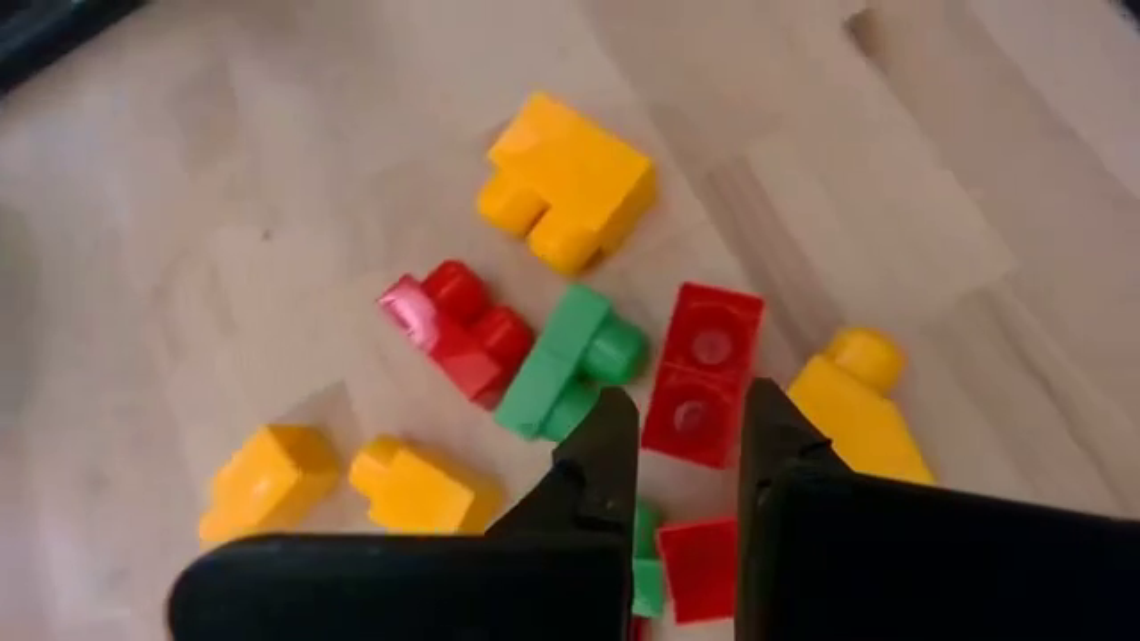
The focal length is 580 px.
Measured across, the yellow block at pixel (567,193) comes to 6.9 cm.
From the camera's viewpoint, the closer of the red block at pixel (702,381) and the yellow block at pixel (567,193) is the red block.
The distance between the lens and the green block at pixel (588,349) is 22.4 cm.
